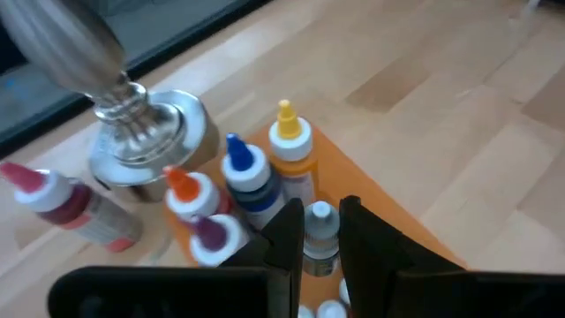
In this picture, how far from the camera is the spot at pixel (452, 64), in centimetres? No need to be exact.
Roughly 35 cm.
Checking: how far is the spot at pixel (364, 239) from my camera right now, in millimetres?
Roughly 72 mm.
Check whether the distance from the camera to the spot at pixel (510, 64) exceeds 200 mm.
Yes.
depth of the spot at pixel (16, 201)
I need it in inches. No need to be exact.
Roughly 12 in.
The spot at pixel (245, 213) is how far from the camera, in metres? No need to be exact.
Roughly 0.20 m.
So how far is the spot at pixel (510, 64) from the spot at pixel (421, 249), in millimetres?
Roughly 390 mm.
